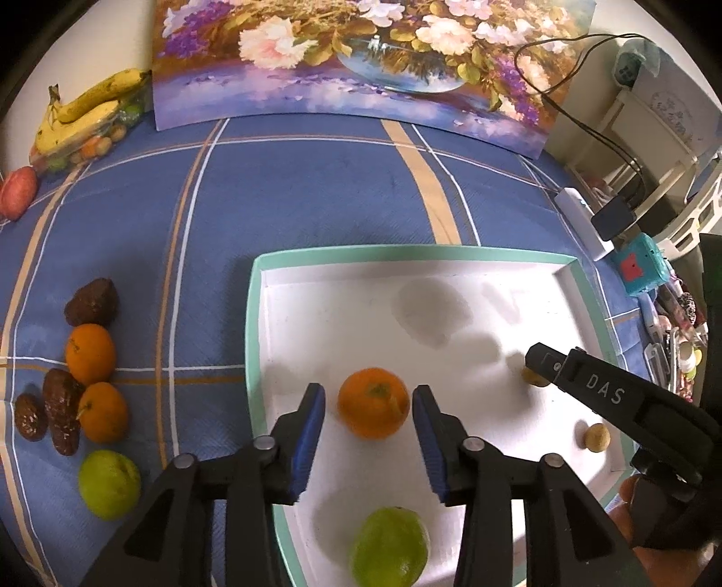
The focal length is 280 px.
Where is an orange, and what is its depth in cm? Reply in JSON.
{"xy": [373, 402], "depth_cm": 12.1}
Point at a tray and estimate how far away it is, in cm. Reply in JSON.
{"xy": [406, 253], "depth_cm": 17.2}
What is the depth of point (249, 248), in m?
0.175
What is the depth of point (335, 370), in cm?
15.5
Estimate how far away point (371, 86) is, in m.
0.252
